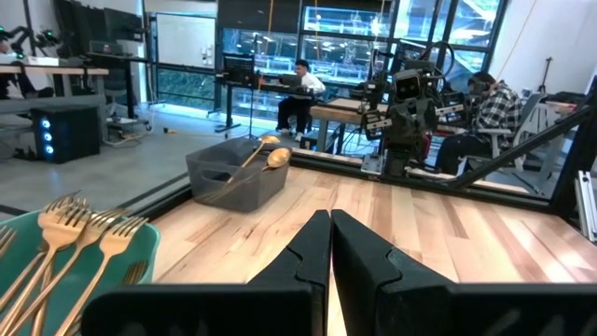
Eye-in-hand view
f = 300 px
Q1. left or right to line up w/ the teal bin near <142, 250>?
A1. Left, as far as I can tell.

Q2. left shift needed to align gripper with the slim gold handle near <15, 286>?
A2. yep

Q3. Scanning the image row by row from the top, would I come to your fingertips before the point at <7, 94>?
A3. Nope.

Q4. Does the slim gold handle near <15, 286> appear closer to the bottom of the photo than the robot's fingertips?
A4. Yep.

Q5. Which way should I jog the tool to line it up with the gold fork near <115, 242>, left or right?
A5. It's left for the gold fork near <115, 242>.

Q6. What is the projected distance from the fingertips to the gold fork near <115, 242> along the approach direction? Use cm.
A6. Roughly 14 centimetres.

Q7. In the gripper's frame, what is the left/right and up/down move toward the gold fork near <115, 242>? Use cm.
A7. It's 18 centimetres left and 10 centimetres down in the gripper's frame.

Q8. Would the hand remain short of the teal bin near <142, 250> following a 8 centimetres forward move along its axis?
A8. yep

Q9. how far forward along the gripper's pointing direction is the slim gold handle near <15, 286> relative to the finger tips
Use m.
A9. Close to 0.10 metres.

